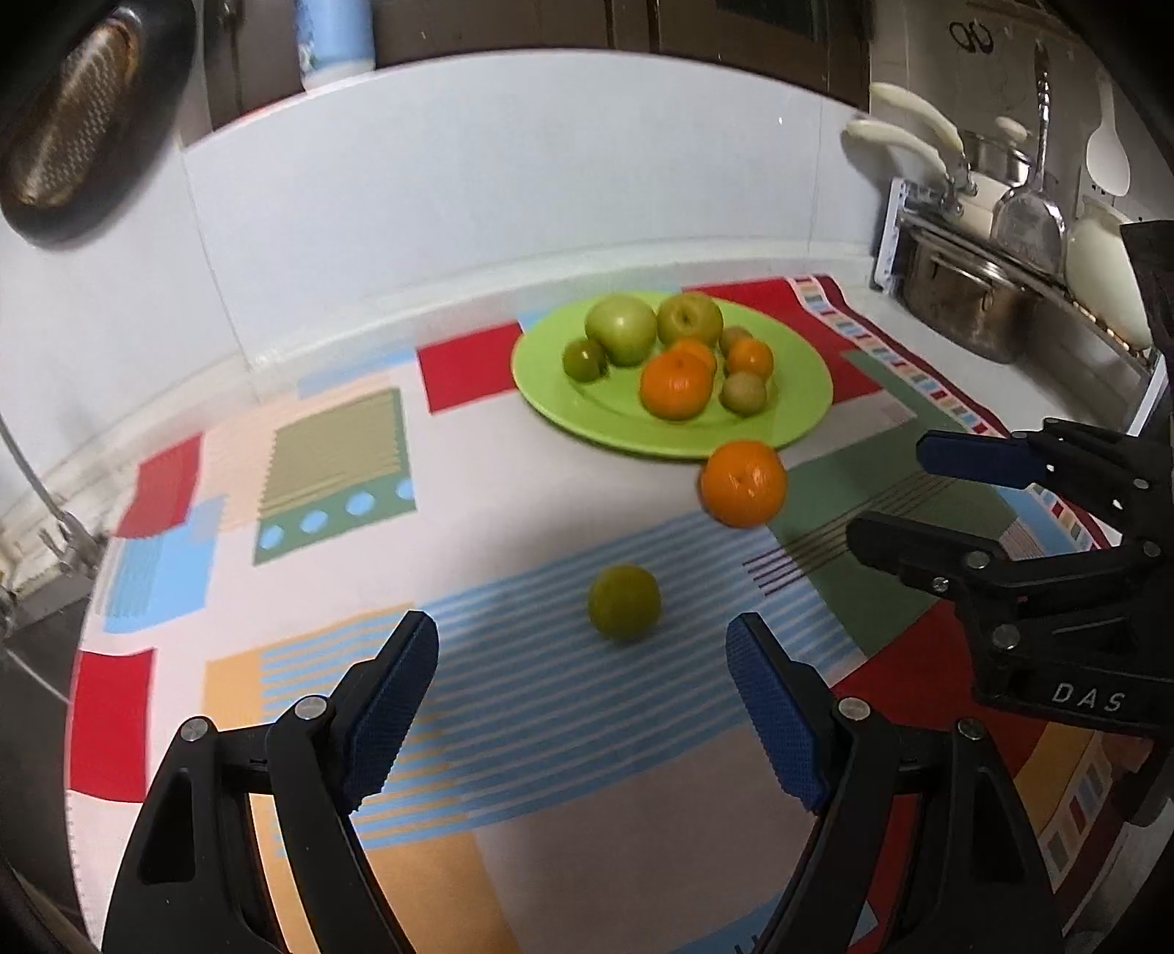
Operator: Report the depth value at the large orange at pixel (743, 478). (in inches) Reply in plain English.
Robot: Along the camera's viewing axis, the large orange at pixel (743, 478) is 7.4 in out.
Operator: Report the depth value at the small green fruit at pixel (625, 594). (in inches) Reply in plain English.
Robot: Along the camera's viewing axis, the small green fruit at pixel (625, 594) is 6.3 in out.
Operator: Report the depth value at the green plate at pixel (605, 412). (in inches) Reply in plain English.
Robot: Along the camera's viewing axis, the green plate at pixel (605, 412) is 10.1 in out.
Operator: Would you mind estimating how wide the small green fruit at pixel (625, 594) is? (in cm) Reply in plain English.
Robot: Edge to edge, the small green fruit at pixel (625, 594) spans 2.7 cm.
